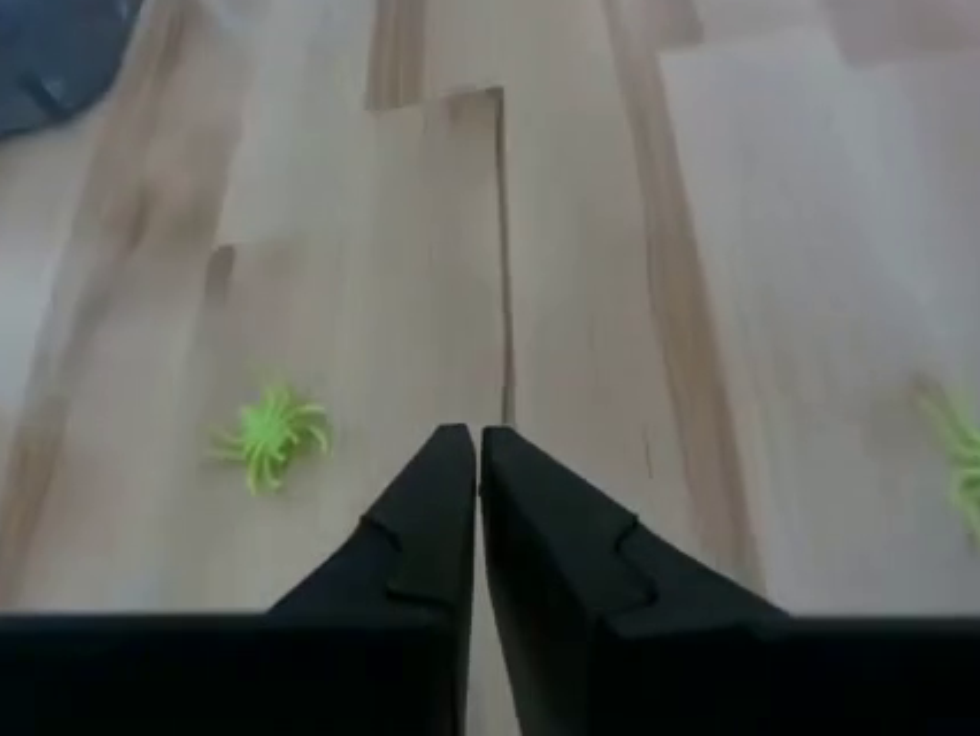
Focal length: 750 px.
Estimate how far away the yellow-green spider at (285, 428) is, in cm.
17.5
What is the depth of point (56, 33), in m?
0.256
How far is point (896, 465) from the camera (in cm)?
13.4
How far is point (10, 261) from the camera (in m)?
0.244
